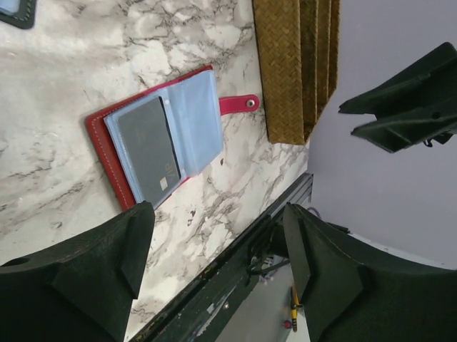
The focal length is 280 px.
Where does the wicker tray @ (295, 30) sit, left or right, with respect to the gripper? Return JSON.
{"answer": "right"}
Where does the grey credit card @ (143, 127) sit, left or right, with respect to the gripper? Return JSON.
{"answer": "left"}
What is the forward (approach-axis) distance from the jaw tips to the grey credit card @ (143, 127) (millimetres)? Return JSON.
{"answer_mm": 93}
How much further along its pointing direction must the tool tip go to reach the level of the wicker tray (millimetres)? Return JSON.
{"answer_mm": 285}
